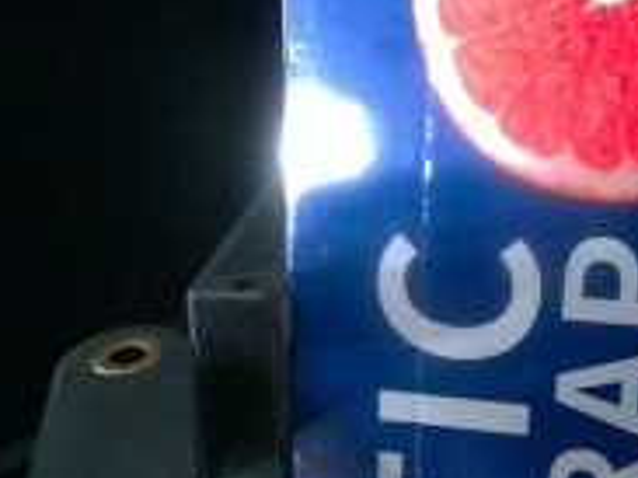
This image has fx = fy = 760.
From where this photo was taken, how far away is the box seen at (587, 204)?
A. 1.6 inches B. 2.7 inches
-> B.
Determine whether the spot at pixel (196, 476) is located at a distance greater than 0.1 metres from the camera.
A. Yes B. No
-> B.
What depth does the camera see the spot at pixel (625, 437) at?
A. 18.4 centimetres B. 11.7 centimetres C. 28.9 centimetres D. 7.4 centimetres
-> D.
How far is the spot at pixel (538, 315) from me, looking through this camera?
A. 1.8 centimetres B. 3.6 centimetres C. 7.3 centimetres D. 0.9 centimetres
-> C.
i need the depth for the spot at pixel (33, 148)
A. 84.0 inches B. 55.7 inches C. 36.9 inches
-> C.
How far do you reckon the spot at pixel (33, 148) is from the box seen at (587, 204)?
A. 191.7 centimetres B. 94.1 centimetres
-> B.
